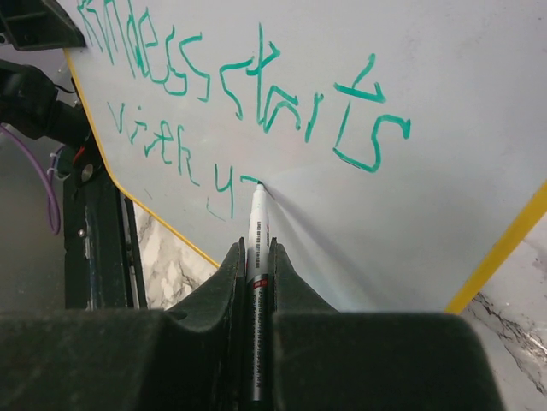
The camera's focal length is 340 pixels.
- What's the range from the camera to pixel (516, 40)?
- Roughly 9.3 cm from the viewpoint.
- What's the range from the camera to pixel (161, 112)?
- Roughly 23.7 cm from the viewpoint.
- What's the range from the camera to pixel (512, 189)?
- Roughly 11.2 cm from the viewpoint.
